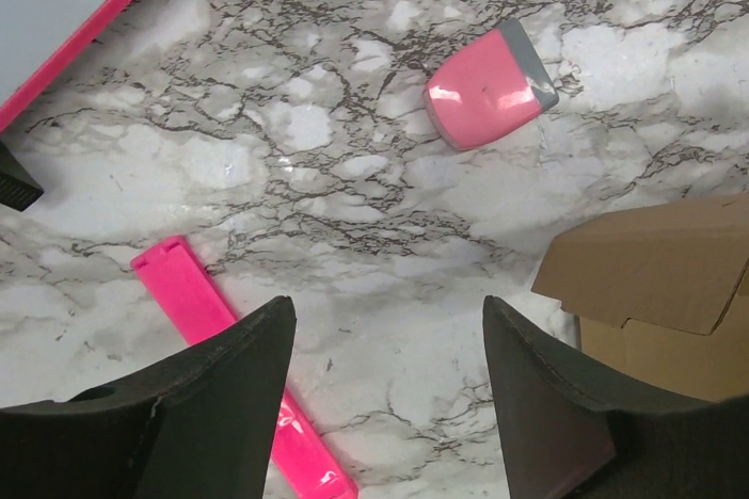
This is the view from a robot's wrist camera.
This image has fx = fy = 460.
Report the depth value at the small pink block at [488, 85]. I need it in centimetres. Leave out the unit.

20.2

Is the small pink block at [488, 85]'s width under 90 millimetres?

yep

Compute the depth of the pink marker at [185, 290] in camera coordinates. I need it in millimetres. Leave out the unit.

213

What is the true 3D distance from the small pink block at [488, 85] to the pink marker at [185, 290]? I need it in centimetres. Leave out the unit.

16.6

